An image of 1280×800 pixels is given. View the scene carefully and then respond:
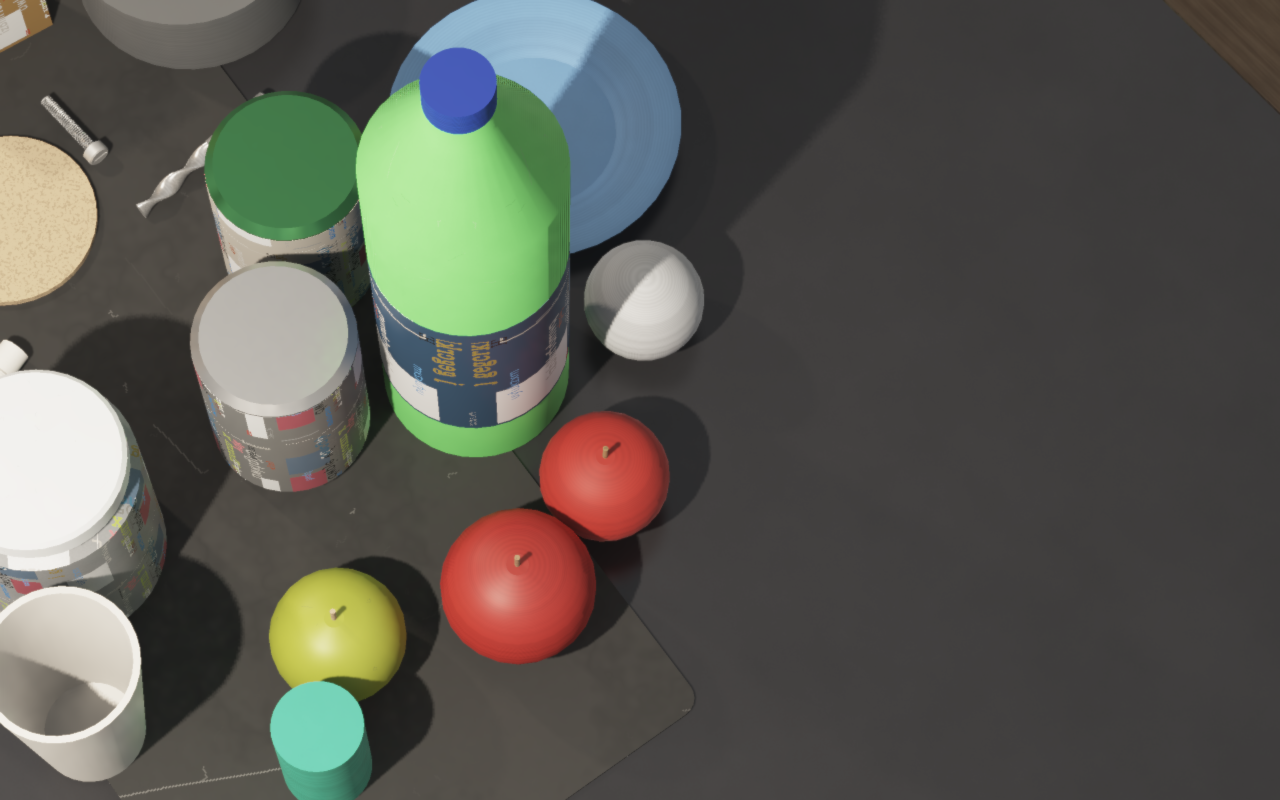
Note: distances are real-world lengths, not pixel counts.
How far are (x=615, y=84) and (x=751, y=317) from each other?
0.137 m

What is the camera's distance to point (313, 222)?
4.843ft

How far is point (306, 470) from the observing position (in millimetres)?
1519

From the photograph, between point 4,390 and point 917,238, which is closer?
point 4,390

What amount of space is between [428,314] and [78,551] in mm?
184

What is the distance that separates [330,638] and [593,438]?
151 mm

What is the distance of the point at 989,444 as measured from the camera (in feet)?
5.136

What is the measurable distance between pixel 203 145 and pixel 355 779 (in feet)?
1.086

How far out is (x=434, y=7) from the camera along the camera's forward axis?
1.640 meters

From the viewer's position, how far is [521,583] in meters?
1.467

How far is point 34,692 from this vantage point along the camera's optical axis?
147.8 centimetres

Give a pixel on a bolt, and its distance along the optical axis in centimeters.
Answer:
(63, 118), 160.3 centimeters

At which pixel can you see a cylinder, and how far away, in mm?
[321, 742], 1435 mm

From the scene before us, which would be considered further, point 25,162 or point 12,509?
point 25,162

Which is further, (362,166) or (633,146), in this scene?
(633,146)

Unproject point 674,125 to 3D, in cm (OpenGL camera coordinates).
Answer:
(1.7, 13.3, -160.4)

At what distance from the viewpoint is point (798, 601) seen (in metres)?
1.536

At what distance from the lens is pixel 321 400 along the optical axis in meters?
1.450

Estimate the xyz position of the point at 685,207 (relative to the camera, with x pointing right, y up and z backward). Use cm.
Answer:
(2.2, 9.4, -160.5)
